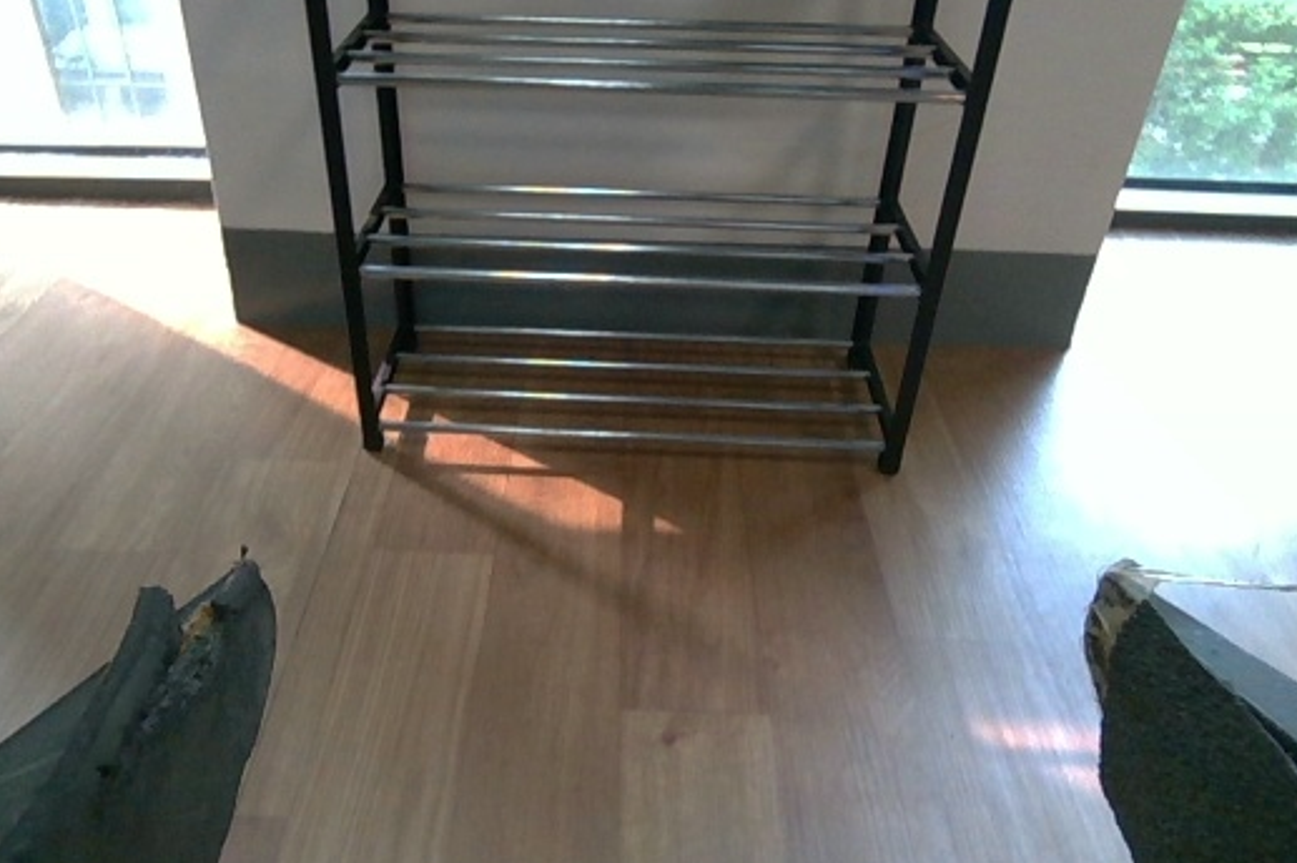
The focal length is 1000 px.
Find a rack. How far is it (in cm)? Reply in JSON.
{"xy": [618, 380], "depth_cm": 104.8}
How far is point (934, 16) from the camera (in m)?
0.933
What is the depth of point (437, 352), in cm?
110.4
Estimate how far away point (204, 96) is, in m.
1.039
